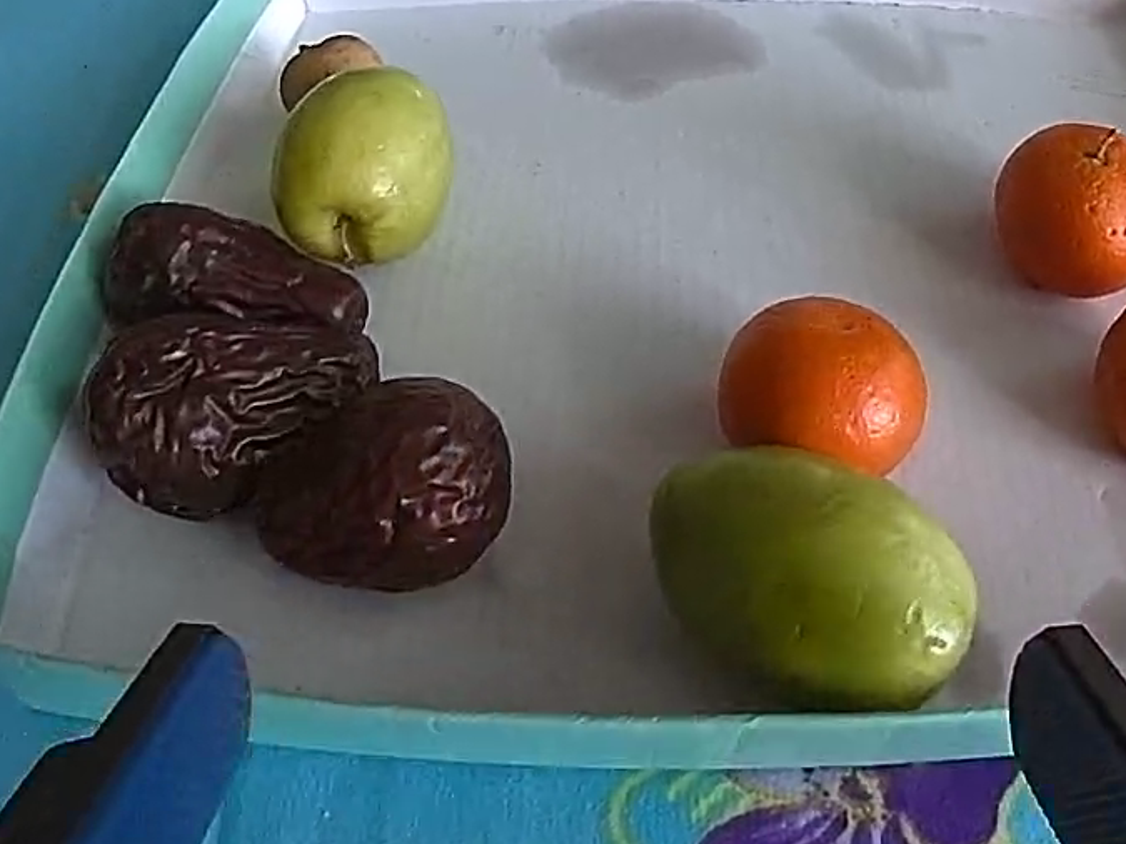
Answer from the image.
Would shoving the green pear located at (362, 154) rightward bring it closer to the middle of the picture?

Yes

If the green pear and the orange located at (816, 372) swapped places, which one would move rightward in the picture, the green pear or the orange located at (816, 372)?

The green pear

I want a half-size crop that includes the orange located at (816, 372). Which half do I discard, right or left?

Left

